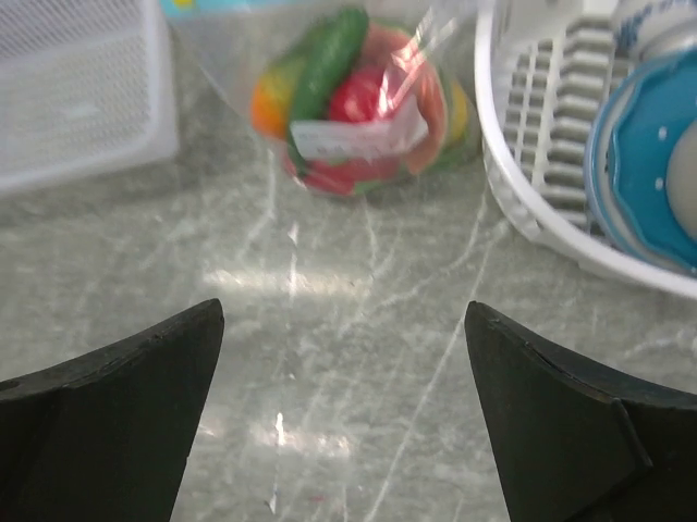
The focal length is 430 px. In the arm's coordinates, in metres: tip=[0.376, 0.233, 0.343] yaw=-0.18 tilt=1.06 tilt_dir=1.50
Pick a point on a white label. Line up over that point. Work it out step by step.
White label: pixel (359, 135)
Going straight down, the gripper lands at: (410, 328)
Offset right in the image ≈ -0.028 m
Offset up in the image ≈ 0.152 m
Image right, in the arm's axes = (cos(yaw), sin(yaw)) = (cos(-0.18), sin(-0.18)) = (0.984, -0.179)
Image up, in the arm's axes = (-sin(yaw), cos(yaw)) = (0.179, 0.984)
Move = offset right × image right + offset up × image up = -0.028 × (0.984, -0.179) + 0.152 × (0.179, 0.984) = (0.000, 0.155) m
Target = tip + move = (0.376, 0.233) + (0.000, 0.155) = (0.376, 0.388) m
Distance to move = √(0.000² + 0.155²) = 0.155 m
Lined up already (within 0.02 m)? 0.155 ≥ 0.02, so no
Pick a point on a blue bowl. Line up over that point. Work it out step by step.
Blue bowl: pixel (643, 175)
Going straight down, the gripper lands at: (410, 328)
Offset right in the image ≈ 0.210 m
Offset up in the image ≈ 0.131 m
Image right, in the arm's axes = (cos(yaw), sin(yaw)) = (cos(-0.18), sin(-0.18)) = (0.984, -0.179)
Image up, in the arm's axes = (-sin(yaw), cos(yaw)) = (0.179, 0.984)
Move = offset right × image right + offset up × image up = 0.210 × (0.984, -0.179) + 0.131 × (0.179, 0.984) = (0.230, 0.091) m
Target = tip + move = (0.376, 0.233) + (0.230, 0.091) = (0.606, 0.324) m
Distance to move = √(0.230² + 0.091²) = 0.247 m
Lined up already (within 0.02 m)? 0.247 ≥ 0.02, so no
